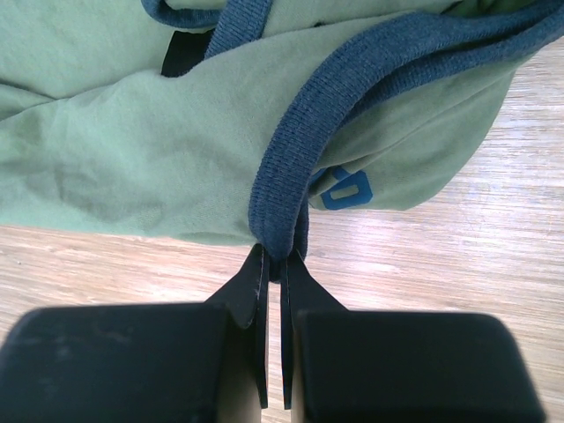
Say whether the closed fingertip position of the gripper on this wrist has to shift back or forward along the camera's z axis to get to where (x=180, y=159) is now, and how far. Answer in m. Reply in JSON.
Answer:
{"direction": "forward", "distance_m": 0.027}

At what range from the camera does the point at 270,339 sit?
24.8 cm

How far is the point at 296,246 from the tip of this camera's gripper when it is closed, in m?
0.012

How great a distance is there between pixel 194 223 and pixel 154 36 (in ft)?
0.331

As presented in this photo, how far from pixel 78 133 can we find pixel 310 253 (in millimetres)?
161

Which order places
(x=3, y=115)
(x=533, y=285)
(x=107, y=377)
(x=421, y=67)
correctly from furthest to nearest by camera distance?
(x=3, y=115), (x=533, y=285), (x=421, y=67), (x=107, y=377)

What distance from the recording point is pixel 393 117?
0.134 m

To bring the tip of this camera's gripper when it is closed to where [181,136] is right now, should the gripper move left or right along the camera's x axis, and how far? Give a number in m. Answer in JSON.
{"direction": "left", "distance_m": 0.048}

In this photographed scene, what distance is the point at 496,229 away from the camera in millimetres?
171

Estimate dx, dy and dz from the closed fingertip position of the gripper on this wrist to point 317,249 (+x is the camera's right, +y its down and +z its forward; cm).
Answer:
(2.3, 0.5, 5.8)

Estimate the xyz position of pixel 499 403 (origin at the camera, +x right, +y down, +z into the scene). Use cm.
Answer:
(1.9, 1.7, 3.0)

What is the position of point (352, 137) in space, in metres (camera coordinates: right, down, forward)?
(0.028, -0.030, 0.138)

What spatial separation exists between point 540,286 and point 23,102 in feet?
1.065

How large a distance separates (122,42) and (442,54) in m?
0.163

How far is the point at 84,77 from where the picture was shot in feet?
0.675

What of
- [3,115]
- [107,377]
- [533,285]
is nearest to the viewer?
[107,377]

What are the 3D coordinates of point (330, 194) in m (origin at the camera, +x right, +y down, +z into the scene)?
(0.023, -0.008, 0.165)

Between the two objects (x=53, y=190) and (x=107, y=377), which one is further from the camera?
(x=53, y=190)

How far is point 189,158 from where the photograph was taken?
0.569 ft

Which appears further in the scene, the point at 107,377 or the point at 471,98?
the point at 471,98

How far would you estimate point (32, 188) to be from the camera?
22.8 cm

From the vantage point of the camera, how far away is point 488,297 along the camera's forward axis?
186 mm

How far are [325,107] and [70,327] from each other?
0.326ft

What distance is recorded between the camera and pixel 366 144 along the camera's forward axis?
0.140m

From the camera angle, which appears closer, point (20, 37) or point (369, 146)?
point (369, 146)

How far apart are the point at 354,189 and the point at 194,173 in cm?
8.0

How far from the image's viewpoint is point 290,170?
11.8 cm
